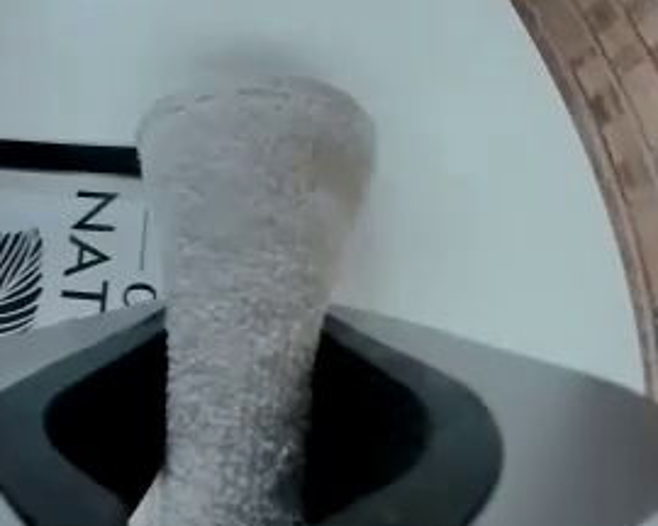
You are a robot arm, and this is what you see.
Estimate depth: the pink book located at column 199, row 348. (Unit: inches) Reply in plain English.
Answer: I don't see a pink book.
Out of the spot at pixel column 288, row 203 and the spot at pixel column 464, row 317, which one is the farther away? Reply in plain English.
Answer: I think the spot at pixel column 464, row 317.
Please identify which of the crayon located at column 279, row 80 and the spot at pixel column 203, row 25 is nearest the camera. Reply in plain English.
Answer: I can't spot any crayon.
